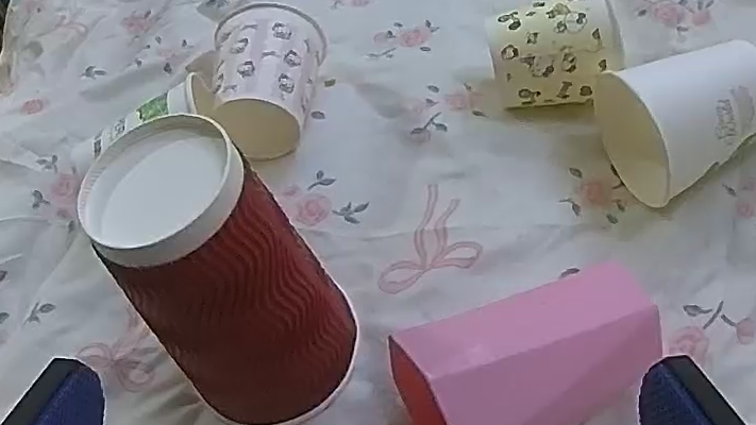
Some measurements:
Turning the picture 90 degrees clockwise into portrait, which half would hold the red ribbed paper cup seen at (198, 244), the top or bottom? top
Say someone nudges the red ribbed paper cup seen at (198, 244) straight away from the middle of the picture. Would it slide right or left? left
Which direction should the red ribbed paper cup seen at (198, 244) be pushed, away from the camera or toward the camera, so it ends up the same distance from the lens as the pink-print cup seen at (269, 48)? away from the camera
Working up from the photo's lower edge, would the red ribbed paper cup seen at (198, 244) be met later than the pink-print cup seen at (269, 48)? no
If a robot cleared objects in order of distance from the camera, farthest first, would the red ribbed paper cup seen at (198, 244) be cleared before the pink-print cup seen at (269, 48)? no
